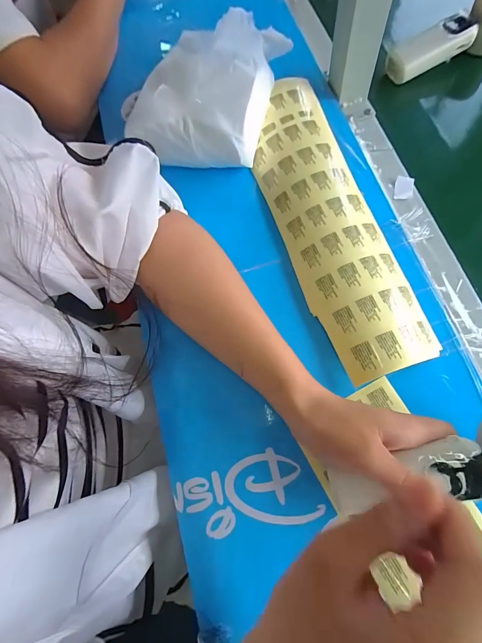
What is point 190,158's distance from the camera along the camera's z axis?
0.367 meters

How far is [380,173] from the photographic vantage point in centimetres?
35.5

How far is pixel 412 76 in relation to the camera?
1.346 feet

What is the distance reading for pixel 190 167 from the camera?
377 millimetres

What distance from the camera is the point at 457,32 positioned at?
39.3 centimetres

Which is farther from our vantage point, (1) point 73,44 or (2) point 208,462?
(1) point 73,44

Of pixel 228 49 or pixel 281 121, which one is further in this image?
pixel 281 121

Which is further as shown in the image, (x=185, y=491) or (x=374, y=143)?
(x=374, y=143)

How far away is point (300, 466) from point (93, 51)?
593 millimetres

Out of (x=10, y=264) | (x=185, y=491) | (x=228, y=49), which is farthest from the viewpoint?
(x=228, y=49)

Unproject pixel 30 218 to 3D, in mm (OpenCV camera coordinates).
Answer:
(-125, -59, 198)

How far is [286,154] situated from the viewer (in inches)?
13.77

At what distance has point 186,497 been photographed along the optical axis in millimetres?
253

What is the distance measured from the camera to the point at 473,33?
1.284 feet

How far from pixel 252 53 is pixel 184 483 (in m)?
0.426

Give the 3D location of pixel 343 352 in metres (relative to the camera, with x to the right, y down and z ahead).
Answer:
(0.094, 0.030, 0.260)

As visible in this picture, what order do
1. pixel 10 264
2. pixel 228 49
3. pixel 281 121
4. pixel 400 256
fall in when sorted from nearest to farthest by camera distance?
pixel 10 264 → pixel 400 256 → pixel 228 49 → pixel 281 121

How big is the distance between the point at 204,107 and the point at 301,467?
37.7 centimetres

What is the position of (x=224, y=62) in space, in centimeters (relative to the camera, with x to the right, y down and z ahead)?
(-1.3, -26.6, 34.3)

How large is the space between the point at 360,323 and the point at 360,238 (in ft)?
0.293

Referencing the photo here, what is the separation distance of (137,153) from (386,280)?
23.3cm

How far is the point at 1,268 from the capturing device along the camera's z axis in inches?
7.94

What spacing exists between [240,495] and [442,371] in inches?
8.31
